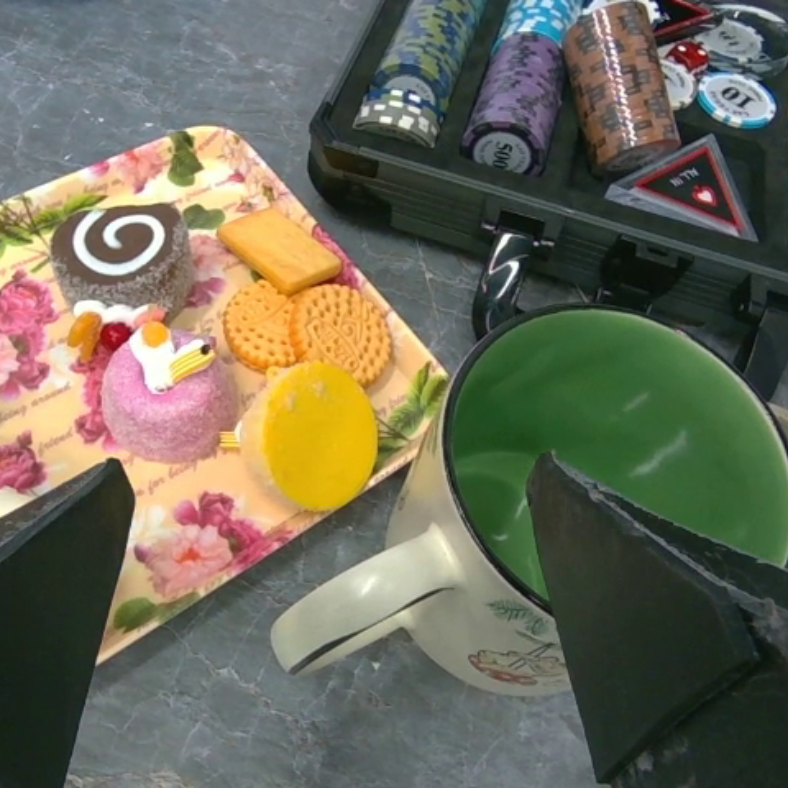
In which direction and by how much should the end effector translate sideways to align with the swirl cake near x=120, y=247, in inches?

3.5 in to the left or so.

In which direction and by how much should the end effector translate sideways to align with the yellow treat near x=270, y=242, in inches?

1.2 in to the left or so.

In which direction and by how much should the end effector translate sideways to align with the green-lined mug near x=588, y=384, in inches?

3.5 in to the right or so.

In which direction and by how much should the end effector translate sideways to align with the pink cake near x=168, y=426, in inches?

2.5 in to the left or so.

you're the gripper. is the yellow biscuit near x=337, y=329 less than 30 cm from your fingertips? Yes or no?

yes

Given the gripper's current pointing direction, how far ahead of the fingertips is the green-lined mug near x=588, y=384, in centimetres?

About 7.6 cm along the axis.

